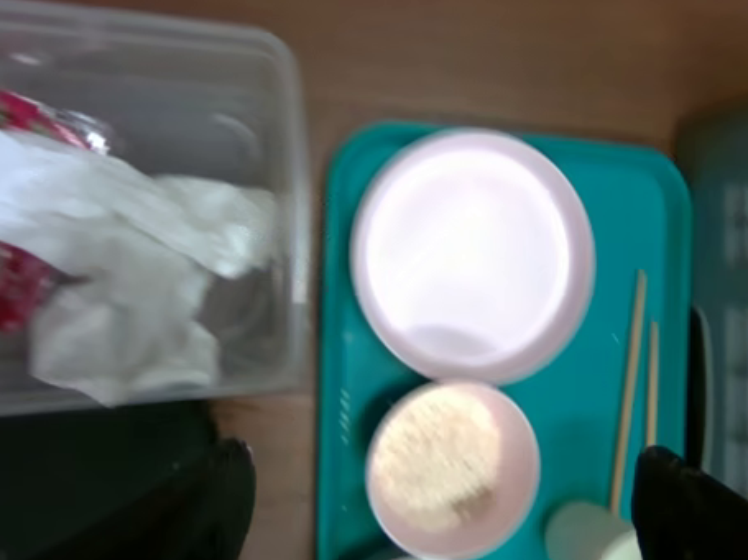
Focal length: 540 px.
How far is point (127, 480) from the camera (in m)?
0.34
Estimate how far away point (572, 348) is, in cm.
43.5
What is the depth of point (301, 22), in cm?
37.3
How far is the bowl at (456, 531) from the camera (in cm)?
37.5
